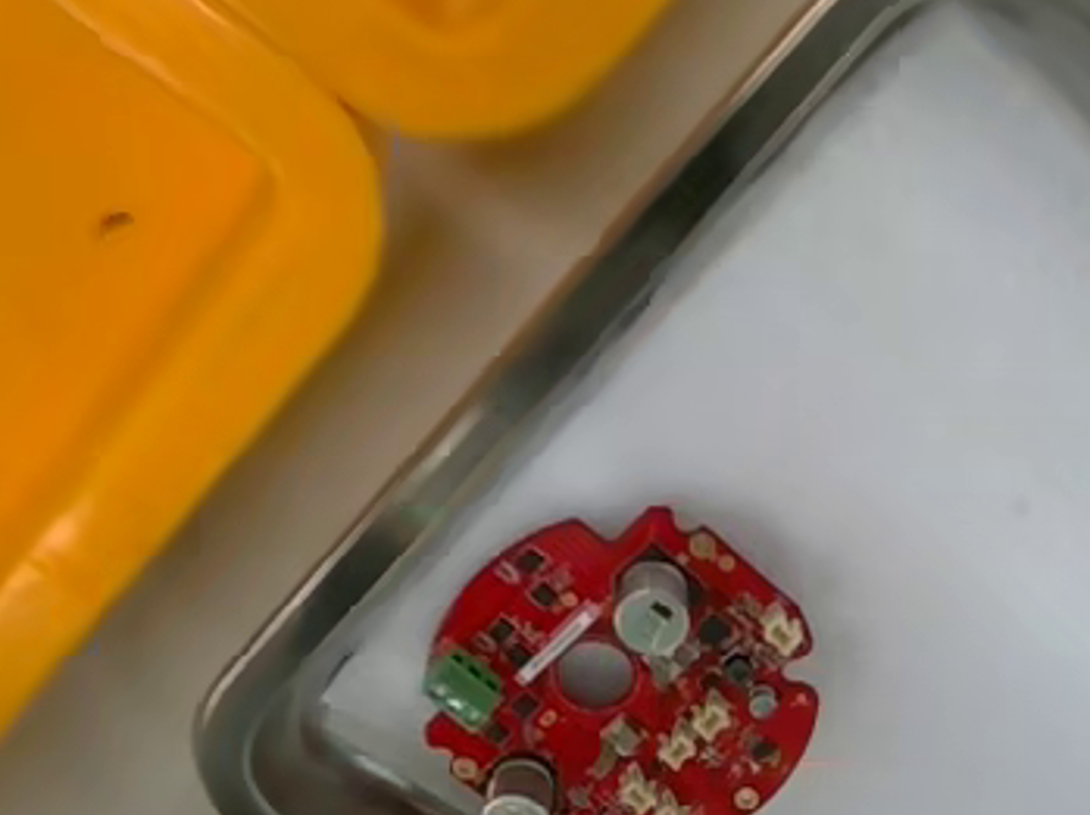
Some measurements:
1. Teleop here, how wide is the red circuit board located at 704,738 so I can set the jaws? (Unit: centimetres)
9.1
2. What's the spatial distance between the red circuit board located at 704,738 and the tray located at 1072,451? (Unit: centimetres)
10.8
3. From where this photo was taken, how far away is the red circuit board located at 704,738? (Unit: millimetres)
291
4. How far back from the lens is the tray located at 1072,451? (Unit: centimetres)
28.1
